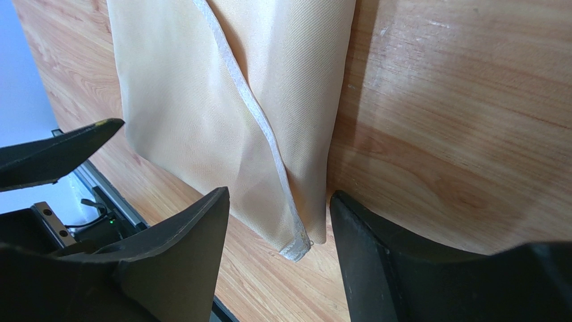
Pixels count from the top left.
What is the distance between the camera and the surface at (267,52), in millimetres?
~133 mm
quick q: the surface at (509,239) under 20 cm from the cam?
yes
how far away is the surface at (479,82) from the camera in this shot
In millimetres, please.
~92 mm
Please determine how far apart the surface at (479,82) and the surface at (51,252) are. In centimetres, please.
~27.6 cm
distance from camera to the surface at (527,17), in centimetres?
~8.0 cm
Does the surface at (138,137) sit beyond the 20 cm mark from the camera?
yes
